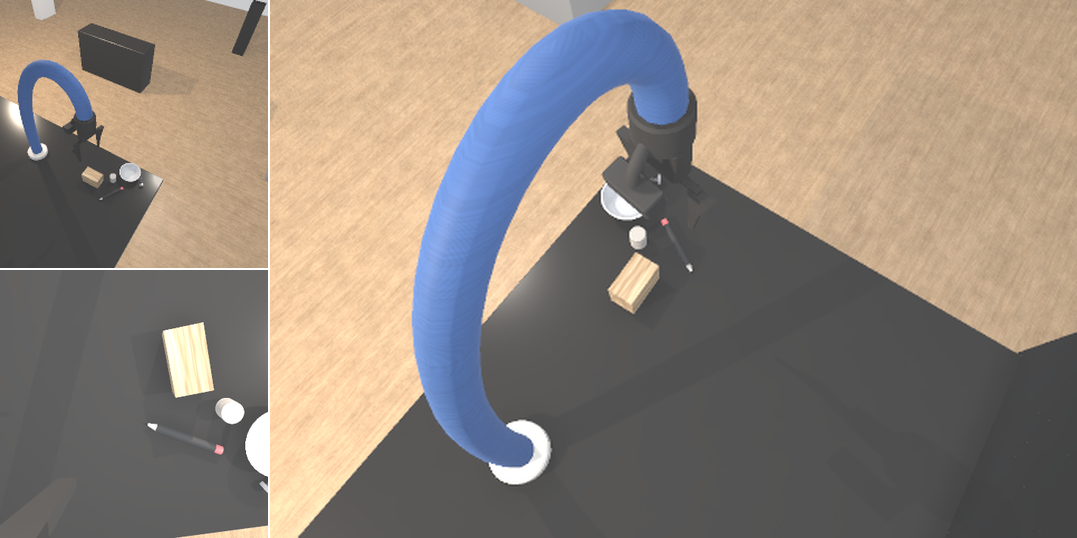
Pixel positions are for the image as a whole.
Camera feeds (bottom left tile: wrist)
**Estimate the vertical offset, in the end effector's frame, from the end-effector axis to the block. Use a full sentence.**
Looking through the wrist camera, the vertical separation between the gripper's forward line and the block is 4.7 cm up.

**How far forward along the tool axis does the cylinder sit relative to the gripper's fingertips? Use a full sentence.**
Measured along the approach axis, the fingertips are short of the cylinder by 23.9 cm.

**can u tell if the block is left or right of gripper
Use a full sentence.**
The side of the gripper that the block is on is the right.

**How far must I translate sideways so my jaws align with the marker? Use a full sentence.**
Relative to the jaws, the side-to-side position of the marker is 4.3 cm to the right.

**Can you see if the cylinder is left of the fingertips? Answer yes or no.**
no

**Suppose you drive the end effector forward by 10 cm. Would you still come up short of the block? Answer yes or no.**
yes

